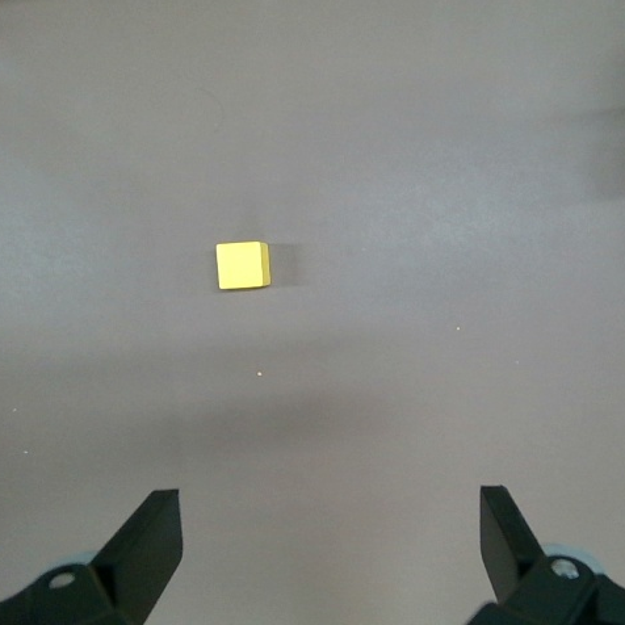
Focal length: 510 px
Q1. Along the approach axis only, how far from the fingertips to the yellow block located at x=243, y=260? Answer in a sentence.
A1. The remaining forward travel before the fingers are even with the yellow block located at x=243, y=260 is 407 millimeters.

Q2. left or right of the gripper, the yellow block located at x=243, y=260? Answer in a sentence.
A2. The yellow block located at x=243, y=260 is positioned to the gripper's left.

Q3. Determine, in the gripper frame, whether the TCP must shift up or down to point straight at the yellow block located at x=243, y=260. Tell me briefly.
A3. The gripper should go up.

